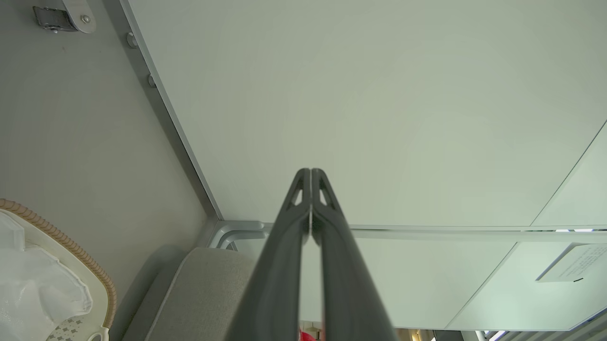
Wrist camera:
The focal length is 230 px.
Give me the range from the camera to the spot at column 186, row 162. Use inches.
About 31.0 inches
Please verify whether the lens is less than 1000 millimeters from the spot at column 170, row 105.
Yes
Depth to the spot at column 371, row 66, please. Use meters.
About 0.496 meters
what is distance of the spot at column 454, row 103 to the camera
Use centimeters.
About 51.7 centimeters
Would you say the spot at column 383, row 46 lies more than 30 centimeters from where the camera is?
Yes
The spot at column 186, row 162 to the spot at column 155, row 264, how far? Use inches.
About 13.0 inches
